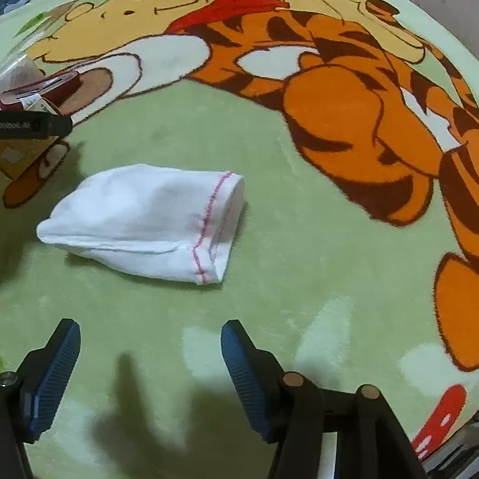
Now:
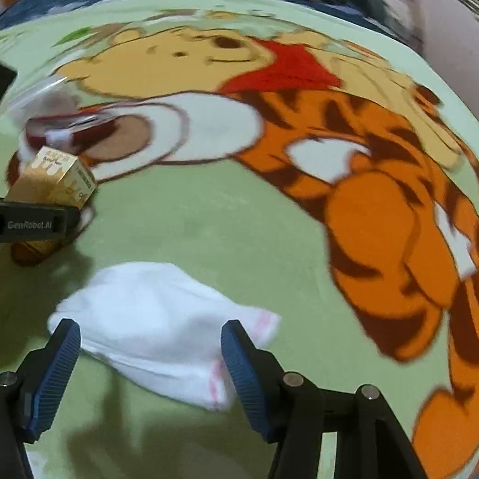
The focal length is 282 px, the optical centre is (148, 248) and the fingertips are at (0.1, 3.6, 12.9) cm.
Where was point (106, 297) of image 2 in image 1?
[84, 196]
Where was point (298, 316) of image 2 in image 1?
[274, 190]
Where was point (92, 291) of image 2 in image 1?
[73, 195]
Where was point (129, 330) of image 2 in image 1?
[106, 214]
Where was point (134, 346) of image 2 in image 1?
[113, 229]
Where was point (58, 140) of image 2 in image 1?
[30, 102]
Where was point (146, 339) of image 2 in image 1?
[122, 218]
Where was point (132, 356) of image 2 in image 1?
[113, 240]
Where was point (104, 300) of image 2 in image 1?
[83, 198]
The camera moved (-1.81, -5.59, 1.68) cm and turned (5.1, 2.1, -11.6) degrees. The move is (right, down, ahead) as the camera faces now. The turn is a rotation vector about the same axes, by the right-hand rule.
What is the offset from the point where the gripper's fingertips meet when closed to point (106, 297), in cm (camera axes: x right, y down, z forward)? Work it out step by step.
Match in image 1: (84, 196)
Lens distortion: small
Without the rotation = (84, 196) rotated by (-5.1, -2.1, 11.6) degrees = (83, 208)
Shift in y = 208 - 297 = -89 px
Pixels from centre = 208 - 248 = -40 px
Depth = (focal length × move down - pixels from centre × move ahead) / shift = (282 × (-5.59) - (-40) × 1.68) / (-89) = (-1576.38 - (-67.2)) / (-89) = -1509.18 / (-89) = 17.0 cm
Right of the camera = (x - centre x) × depth / focal length = (106 - 148) × 17.0 / 282 = -2.5 cm
Down from the camera = (y - centre y) × depth / focal length = (297 - 248) × 17.0 / 282 = 3.0 cm
Offset = (right, down, depth) - fingertips = (-2.5, 3.0, 17.0) - (0.1, 3.6, 12.9) = (-2.6, -0.6, 4.1) cm
Between the fingers? no
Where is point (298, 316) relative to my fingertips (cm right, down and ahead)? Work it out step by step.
Match in image 1: (274, 190)
Lens distortion: too large to triangulate
Estimated depth ≈ 17.7 cm
Right of the camera ≈ 10.7 cm
Down from the camera ≈ 4.9 cm
Offset = (right, down, depth) - fingertips = (10.7, 4.9, 17.7) - (0.1, 3.6, 12.9) = (10.6, 1.3, 4.8) cm
Between the fingers? no
